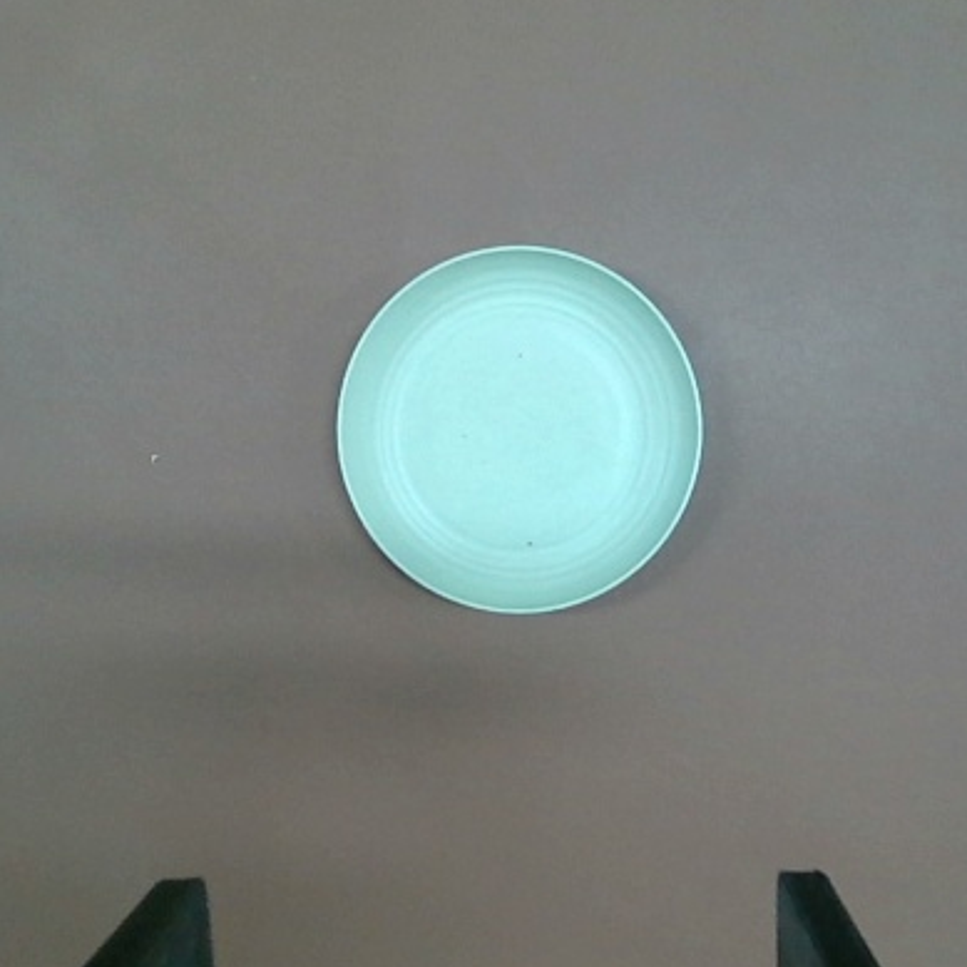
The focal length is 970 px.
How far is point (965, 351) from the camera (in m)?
0.61
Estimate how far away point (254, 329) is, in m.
0.61
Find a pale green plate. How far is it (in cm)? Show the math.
Location: (520, 403)
Edges: (519, 247), (519, 612)
Span in pixels = 612 - 247 = 365 px
True span ≈ 22.6 cm
Depth = focal length · true span / span in pixels = 970 · 22.6 / 365 = 60.1 cm
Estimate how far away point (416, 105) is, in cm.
59.5
